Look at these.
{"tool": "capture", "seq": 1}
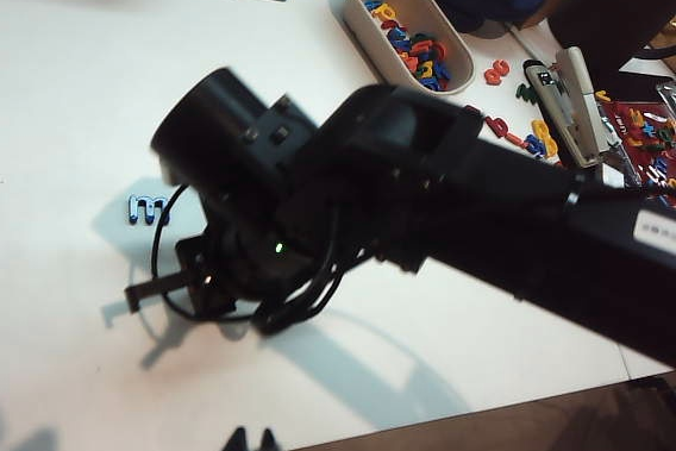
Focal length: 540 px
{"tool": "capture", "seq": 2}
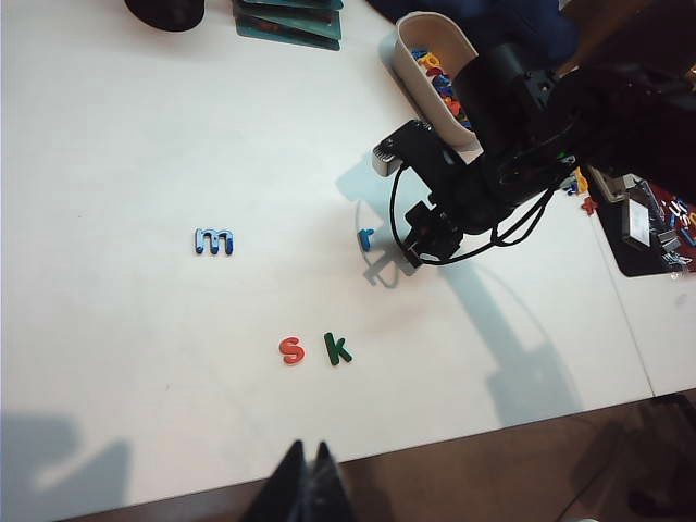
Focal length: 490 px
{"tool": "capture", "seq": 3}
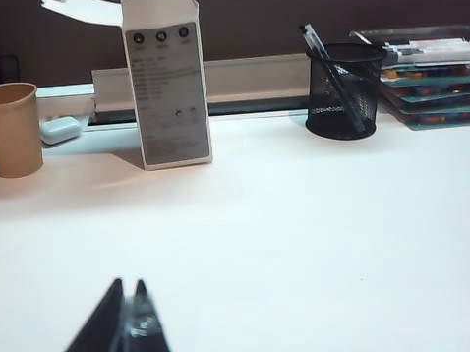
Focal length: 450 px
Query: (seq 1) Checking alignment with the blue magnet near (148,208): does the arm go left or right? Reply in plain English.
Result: Left, no doubt.
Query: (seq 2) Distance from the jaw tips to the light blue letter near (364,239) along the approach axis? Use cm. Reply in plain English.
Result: Roughly 41.7 cm.
